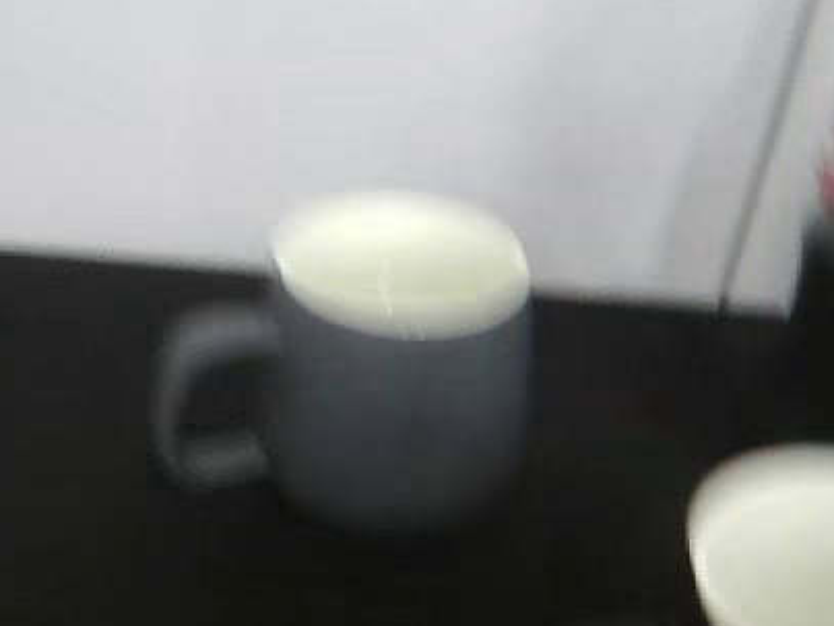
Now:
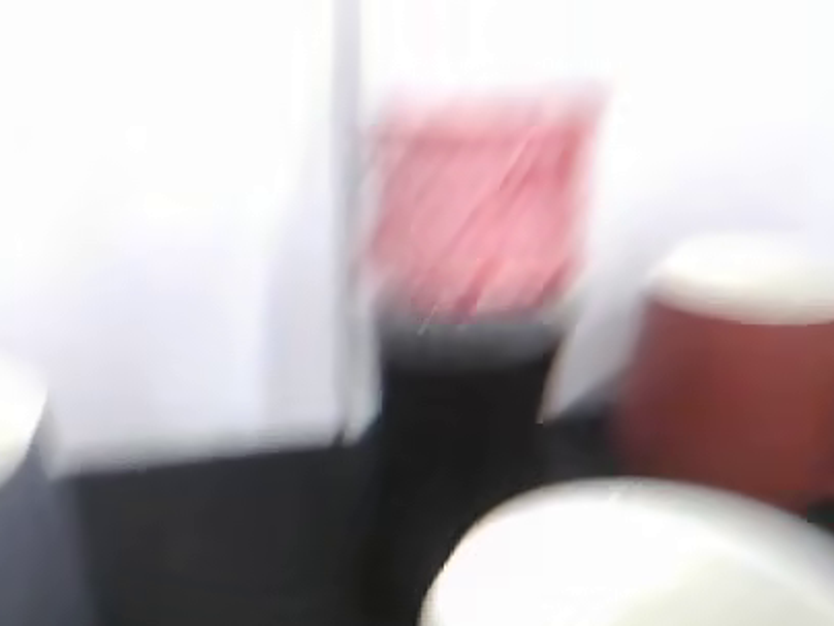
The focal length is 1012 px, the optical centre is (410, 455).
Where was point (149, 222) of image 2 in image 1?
[604, 80]
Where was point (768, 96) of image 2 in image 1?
out of view
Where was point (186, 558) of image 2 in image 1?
[573, 389]
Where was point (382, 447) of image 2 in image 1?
[799, 333]
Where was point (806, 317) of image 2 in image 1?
out of view
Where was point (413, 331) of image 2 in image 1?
out of view
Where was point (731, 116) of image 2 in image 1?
out of view
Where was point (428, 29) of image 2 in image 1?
out of view
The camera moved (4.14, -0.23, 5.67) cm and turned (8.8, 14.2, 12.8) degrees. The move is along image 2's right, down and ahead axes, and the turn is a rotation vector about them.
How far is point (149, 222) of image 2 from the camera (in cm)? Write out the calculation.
Match in image 1: (604, 80)
Lens distortion: small
Without the rotation = (604, 80) rotated by (-8.8, -14.2, -12.8) degrees = (283, 246)
Shift in x = 283 − 149 = 134 px
Pixels from centre = 283 − 410 = -127 px
Depth = (focal length × move right − pixels from centre × move ahead) ÷ shift = (1012 × 4.14 − (-127) × 5.67) ÷ 134 = (4189.68 − (-720.09)) ÷ 134 = 4909.77 ÷ 134 = 36.6 cm
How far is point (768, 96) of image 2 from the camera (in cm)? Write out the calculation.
Match in image 1: out of view, so can't triangulate
Depth ≈ 43.2 cm
